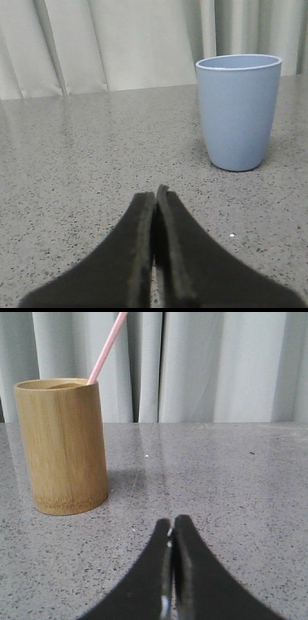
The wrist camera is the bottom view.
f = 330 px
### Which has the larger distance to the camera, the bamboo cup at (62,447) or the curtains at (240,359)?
The curtains is deeper.

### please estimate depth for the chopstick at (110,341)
It's 32.7 centimeters away.

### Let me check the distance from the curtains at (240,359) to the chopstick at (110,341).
It comes to 40.6 centimeters.

